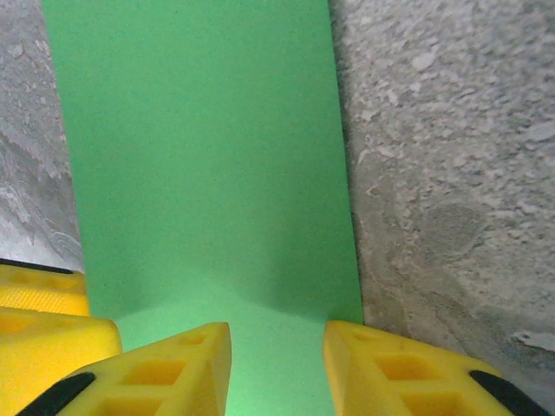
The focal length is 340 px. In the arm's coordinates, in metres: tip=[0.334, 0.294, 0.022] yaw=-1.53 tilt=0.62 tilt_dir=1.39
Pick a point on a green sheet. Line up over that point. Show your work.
Green sheet: at (201, 104)
Where the gripper would land: (292, 326)
Offset right in the image ≈ -0.026 m
Offset up in the image ≈ 0.062 m
Image right, in the arm's axes = (cos(yaw), sin(yaw)) = (cos(-1.53), sin(-1.53)) = (0.041, -0.999)
Image up, in the arm's axes = (-sin(yaw), cos(yaw)) = (0.999, 0.041)
Move = offset right × image right + offset up × image up = -0.026 × (0.041, -0.999) + 0.062 × (0.999, 0.041) = (0.061, 0.029) m
Target = tip + move = (0.334, 0.294) + (0.061, 0.029) = (0.395, 0.323) m
Length of the move = √(0.061² + 0.029²) = 0.068 m
Lined up to begin with (within 0.02 m)? 0.068 ≥ 0.02, so no
